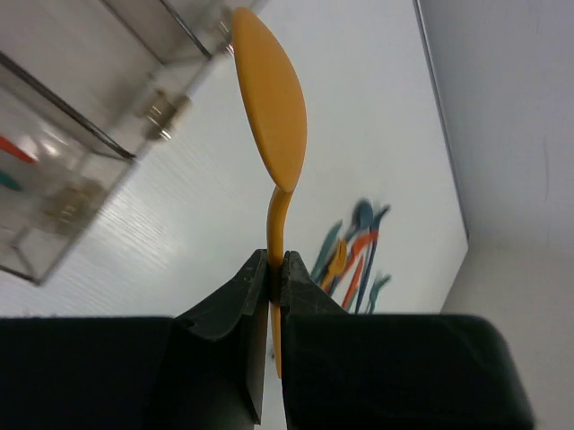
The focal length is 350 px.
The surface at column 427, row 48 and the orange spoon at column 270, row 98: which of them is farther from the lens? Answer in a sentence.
Comparing the surface at column 427, row 48 with the orange spoon at column 270, row 98, the object at greater depth is the surface at column 427, row 48.
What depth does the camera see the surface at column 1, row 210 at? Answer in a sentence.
The depth of the surface at column 1, row 210 is 0.202 m.
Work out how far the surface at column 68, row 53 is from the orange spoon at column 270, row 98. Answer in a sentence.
Between the surface at column 68, row 53 and the orange spoon at column 270, row 98, the distance is 0.182 m.
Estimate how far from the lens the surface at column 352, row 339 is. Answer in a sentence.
The camera is separated from the surface at column 352, row 339 by 0.033 m.
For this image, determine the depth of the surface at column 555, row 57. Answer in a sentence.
Relative to the camera, the surface at column 555, row 57 sits at a depth of 0.484 m.
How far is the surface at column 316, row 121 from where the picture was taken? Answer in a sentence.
In this image, the depth of the surface at column 316, row 121 is roughly 0.383 m.
